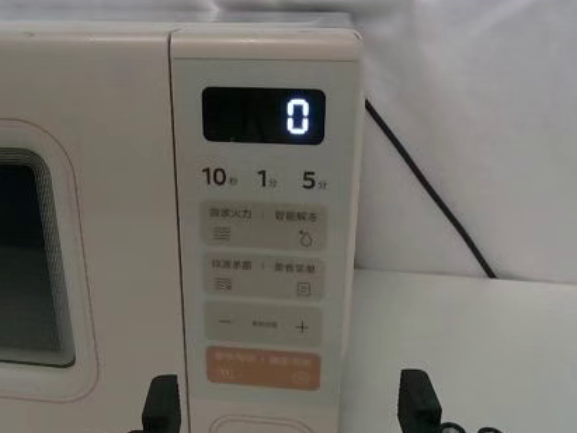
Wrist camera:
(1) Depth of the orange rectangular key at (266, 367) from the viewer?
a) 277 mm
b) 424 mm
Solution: a) 277 mm
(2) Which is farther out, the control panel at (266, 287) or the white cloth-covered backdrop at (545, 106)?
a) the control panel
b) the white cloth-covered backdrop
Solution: b) the white cloth-covered backdrop
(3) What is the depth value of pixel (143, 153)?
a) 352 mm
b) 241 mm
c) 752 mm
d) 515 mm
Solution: b) 241 mm
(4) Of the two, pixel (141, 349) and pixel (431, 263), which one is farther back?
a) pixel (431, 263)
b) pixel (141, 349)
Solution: a) pixel (431, 263)
